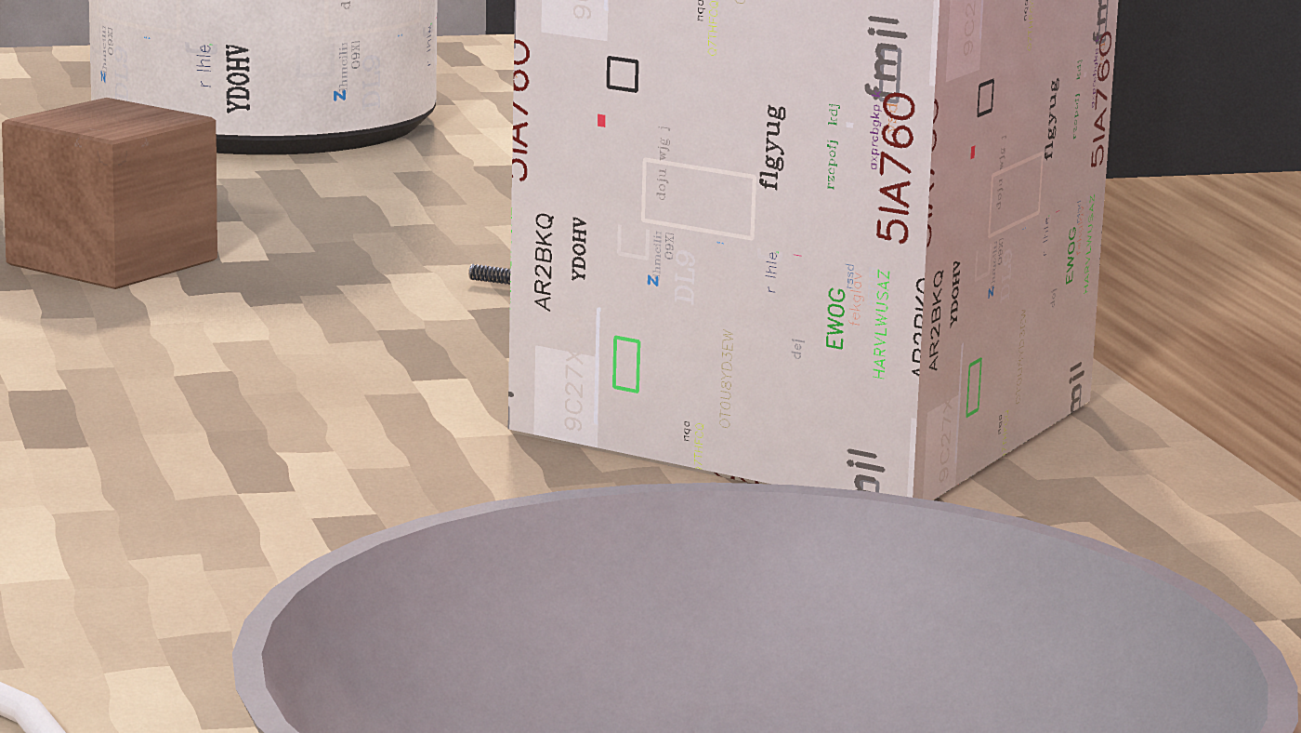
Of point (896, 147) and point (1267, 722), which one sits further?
point (896, 147)

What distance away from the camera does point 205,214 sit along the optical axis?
57.4 centimetres

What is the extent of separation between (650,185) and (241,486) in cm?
7.3

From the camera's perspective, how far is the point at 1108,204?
25.28 inches

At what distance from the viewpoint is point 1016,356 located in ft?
1.569

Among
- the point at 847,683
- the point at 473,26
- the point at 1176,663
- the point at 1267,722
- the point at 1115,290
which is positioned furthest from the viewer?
the point at 473,26

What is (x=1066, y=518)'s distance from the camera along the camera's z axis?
0.456 metres

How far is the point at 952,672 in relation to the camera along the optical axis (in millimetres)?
369

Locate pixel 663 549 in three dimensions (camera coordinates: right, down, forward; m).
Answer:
(0.002, 0.022, 0.379)

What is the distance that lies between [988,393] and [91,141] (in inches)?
6.84

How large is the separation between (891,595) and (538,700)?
4.4cm

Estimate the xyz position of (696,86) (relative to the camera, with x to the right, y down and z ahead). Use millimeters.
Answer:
(7, -40, 455)

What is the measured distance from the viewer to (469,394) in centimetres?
50.5

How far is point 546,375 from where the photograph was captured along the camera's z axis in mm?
480

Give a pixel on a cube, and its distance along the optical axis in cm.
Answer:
[110, 192], 55.4 cm

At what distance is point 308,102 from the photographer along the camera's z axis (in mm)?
657

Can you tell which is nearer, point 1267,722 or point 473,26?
point 1267,722

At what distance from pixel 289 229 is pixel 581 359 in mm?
142
